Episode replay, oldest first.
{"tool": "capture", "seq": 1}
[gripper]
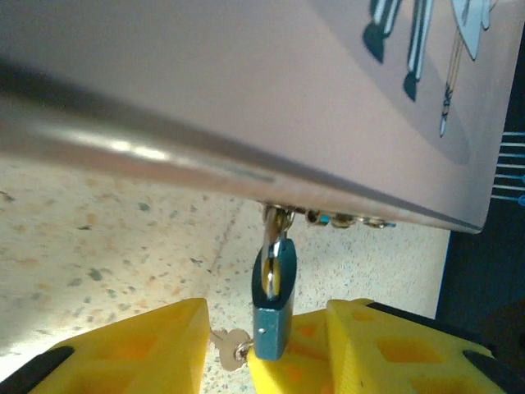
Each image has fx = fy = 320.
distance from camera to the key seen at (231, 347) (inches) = 4.3
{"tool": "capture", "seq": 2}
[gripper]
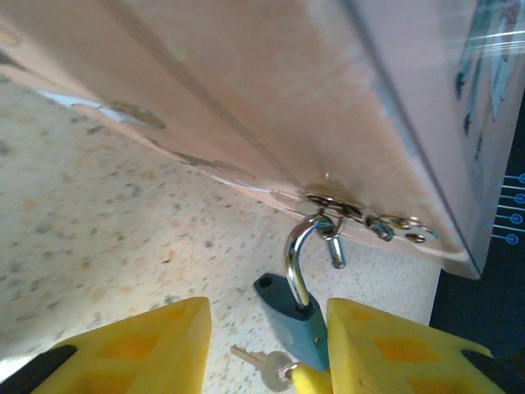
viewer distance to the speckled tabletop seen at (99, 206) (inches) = 3.8
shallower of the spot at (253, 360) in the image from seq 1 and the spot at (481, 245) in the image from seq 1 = spot at (253, 360) in the image from seq 1
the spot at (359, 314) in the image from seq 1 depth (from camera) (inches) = 3.1
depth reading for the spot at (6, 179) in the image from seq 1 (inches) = 3.2
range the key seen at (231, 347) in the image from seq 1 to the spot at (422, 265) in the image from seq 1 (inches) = 15.3
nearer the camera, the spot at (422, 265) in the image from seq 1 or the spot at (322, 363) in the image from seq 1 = spot at (322, 363) in the image from seq 1
